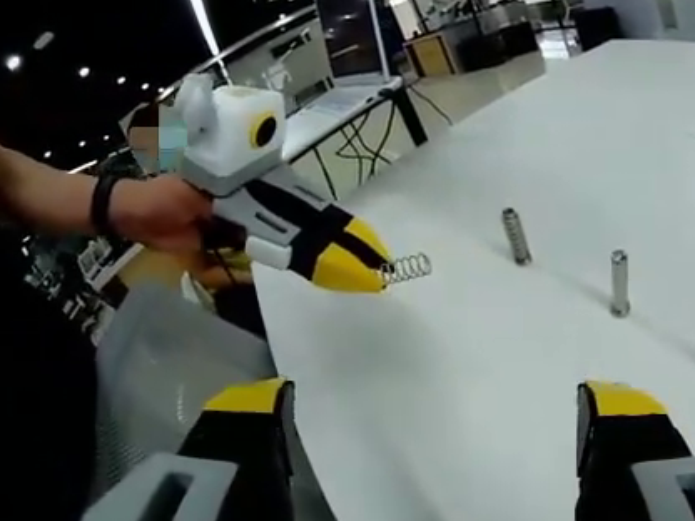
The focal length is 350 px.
Depth-wise, the spot at (x=403, y=293) or the spot at (x=481, y=79): which comes first? -> The spot at (x=403, y=293)
need distance the spot at (x=481, y=79) to the spot at (x=226, y=172) -> 174.8 in
Estimate the camera's range to the spot at (x=294, y=34). -> 203.1 in
distance from camera to the spot at (x=649, y=176)? -> 10.8 in
